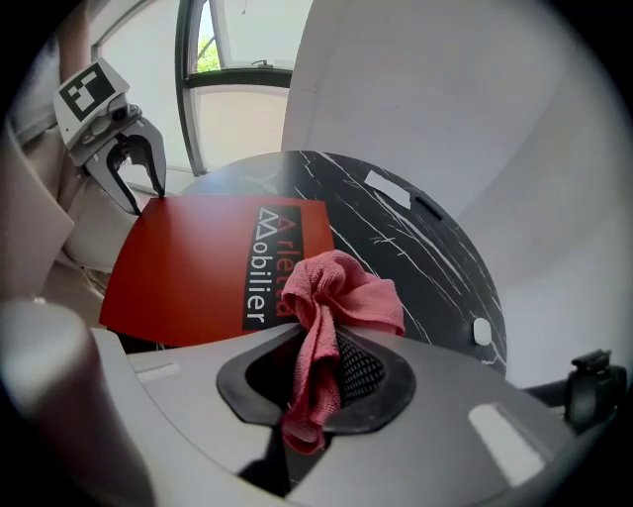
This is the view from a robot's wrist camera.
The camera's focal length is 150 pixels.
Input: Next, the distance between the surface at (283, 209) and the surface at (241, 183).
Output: It's about 12.9 cm.
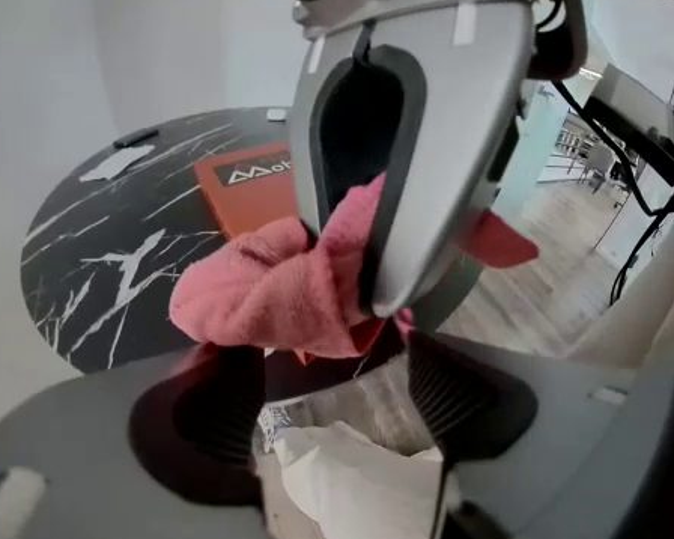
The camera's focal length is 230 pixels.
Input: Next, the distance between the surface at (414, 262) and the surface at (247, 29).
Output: It's about 99.4 cm.
